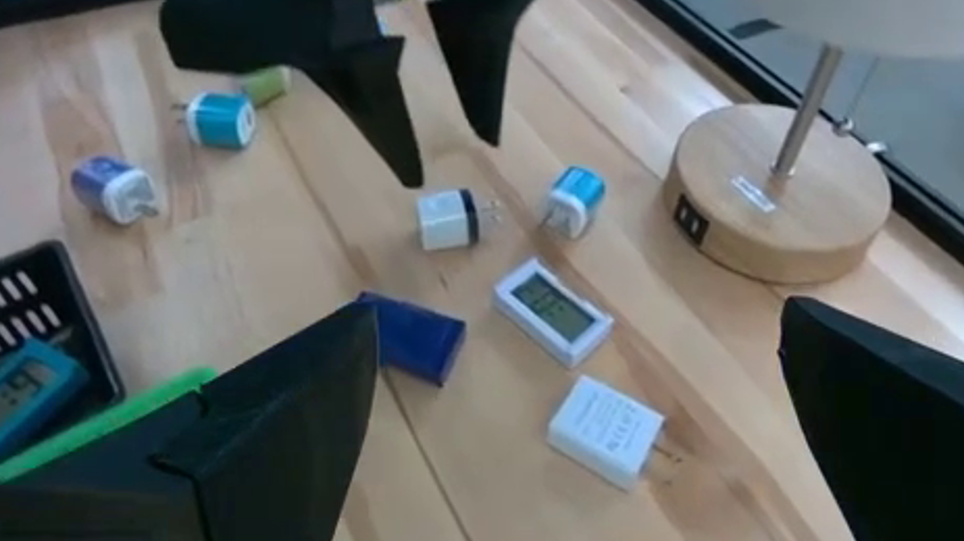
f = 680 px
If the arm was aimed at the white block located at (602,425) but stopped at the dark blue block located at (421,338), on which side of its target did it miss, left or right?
left
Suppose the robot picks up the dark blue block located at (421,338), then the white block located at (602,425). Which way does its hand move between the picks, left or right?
right
